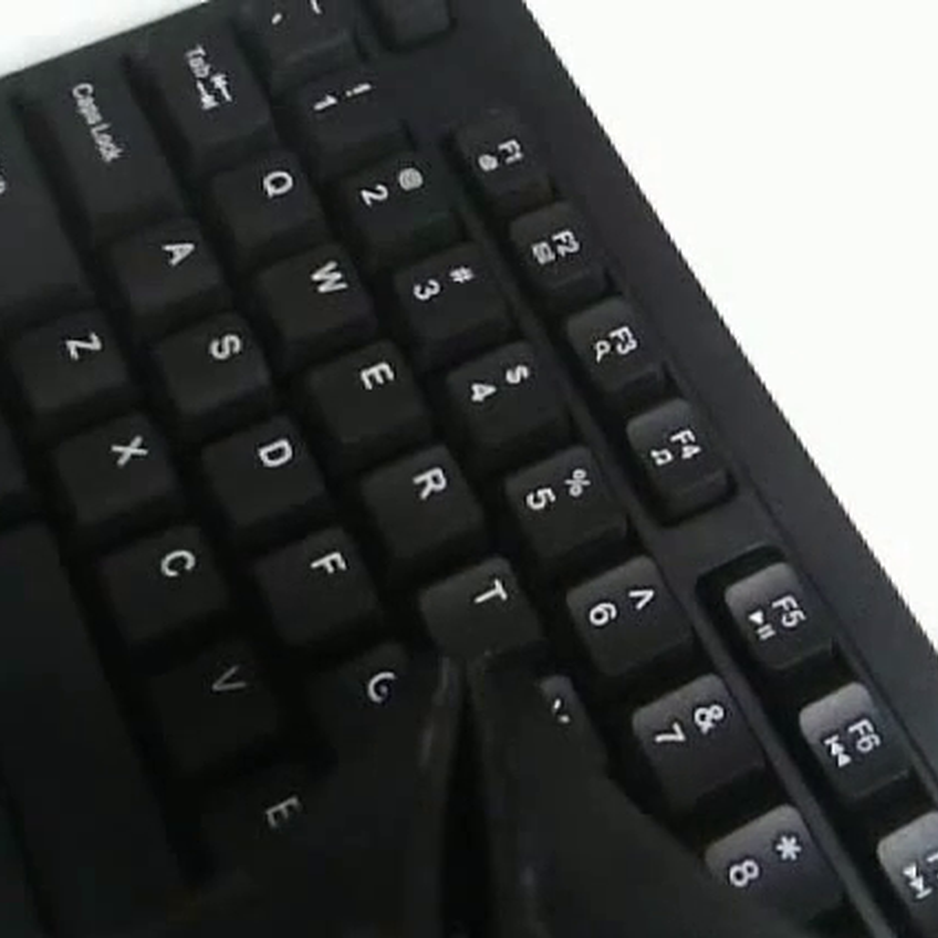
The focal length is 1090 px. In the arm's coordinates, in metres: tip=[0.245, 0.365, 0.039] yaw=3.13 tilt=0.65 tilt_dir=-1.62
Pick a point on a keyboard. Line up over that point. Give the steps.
Keyboard: at (240, 355)
Going straight down, the gripper lands at: (448, 795)
Offset right in the picture ≈ -0.033 m
Offset up in the picture ≈ 0.064 m
Picture right, in the arm's axes = (cos(yaw), sin(yaw)) = (cos(3.13), sin(3.13)) = (-1.000, 0.012)
Picture up, in the arm's axes = (-sin(yaw), cos(yaw)) = (-0.012, -1.000)
Move = offset right · picture right + offset up · picture up = -0.033 · (-1.000, 0.012) + 0.064 · (-0.012, -1.000) = (0.032, -0.064) m
New position = tip + move = (0.245, 0.365) + (0.032, -0.064) = (0.277, 0.301) m
Length of the move = √(0.032² + (-0.064)²) = 0.072 m
Lined up to begin with (within 0.02 m)? 0.072 ≥ 0.02, so no
